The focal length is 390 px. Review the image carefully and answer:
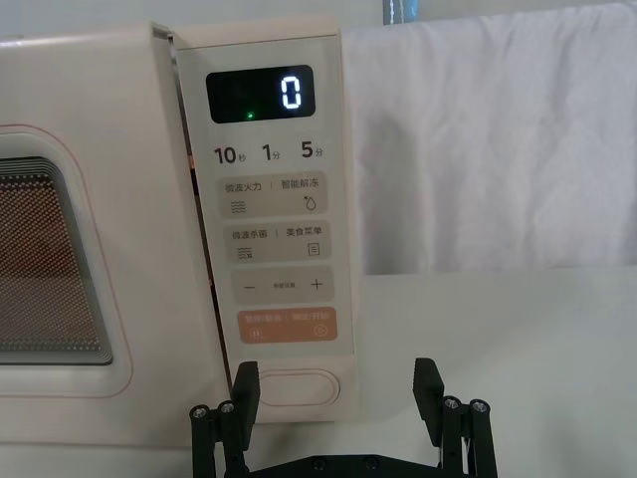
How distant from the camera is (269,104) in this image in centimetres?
19.3

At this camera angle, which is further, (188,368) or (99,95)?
(188,368)

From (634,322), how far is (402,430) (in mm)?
266

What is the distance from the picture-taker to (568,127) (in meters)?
0.502

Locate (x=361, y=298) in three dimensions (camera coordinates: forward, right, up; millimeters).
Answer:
(443, 50, -64)

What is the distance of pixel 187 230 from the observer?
0.702 ft

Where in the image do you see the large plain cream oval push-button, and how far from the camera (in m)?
[297, 387], 0.250 m

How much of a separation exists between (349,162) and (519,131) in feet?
1.318

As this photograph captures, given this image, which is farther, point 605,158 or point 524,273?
point 605,158

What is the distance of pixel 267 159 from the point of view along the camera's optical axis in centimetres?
20.3

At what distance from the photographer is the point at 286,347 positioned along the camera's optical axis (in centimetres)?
23.9

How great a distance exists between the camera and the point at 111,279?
21.9 cm

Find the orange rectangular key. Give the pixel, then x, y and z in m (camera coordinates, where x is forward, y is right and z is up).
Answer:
(287,326), at (0.235, -0.018, -0.051)

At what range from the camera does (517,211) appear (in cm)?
54.3

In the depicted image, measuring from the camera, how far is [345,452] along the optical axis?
0.830 feet

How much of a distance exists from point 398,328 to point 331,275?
7.34 inches

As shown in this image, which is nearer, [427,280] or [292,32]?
[292,32]

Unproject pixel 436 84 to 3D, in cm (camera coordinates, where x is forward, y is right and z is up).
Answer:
(49.9, 15.2, 20.1)

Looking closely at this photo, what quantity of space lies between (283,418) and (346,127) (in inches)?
7.44
